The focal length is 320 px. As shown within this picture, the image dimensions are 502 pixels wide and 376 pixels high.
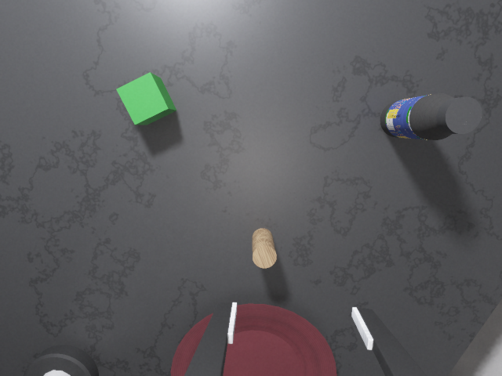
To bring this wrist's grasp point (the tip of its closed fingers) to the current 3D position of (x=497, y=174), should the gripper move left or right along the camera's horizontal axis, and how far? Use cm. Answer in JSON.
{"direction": "right", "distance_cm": 28.0}

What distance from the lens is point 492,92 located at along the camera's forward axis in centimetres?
37.4

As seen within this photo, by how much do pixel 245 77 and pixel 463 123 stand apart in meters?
0.224

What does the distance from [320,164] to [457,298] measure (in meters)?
0.260

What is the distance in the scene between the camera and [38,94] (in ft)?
1.225

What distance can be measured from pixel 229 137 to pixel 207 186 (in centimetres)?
6.7

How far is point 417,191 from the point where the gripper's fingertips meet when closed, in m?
0.297

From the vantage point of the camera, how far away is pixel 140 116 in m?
0.339

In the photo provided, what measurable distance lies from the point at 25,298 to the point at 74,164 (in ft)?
0.646

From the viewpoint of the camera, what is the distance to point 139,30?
0.361m

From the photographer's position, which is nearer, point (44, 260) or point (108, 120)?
point (108, 120)

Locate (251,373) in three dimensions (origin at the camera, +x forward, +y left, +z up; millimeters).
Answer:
(439, -1, -255)

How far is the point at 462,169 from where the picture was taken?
391mm

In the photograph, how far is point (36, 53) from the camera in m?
0.365

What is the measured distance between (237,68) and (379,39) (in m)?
0.164

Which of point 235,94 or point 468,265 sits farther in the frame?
point 468,265

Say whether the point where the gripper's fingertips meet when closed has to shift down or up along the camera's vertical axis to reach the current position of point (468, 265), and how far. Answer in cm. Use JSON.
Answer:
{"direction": "down", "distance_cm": 3.6}

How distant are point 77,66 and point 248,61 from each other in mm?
196

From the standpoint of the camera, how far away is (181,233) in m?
0.406

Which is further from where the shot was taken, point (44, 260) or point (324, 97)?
point (44, 260)

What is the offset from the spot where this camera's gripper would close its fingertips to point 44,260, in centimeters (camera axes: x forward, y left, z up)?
(24.3, 28.8, -2.9)

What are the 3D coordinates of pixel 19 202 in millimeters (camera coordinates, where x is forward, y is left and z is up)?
(398, 288, -18)

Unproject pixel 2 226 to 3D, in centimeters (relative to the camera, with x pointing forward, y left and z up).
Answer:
(40.3, 31.3, -4.9)

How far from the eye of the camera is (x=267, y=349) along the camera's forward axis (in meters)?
0.433

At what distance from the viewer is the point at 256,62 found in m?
0.367
